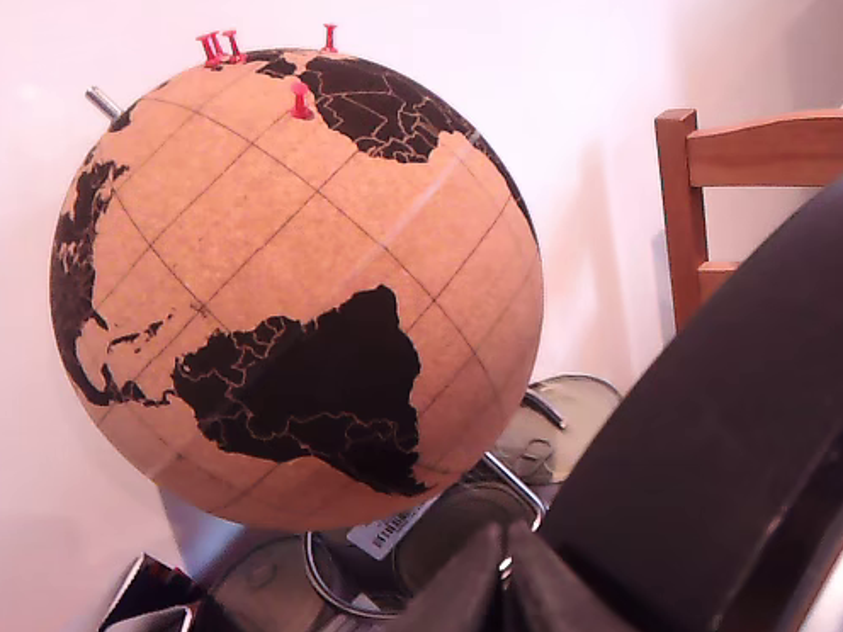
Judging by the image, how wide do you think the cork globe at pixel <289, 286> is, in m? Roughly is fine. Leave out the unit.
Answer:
0.23
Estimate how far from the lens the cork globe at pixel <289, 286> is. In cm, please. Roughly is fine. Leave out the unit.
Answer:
30
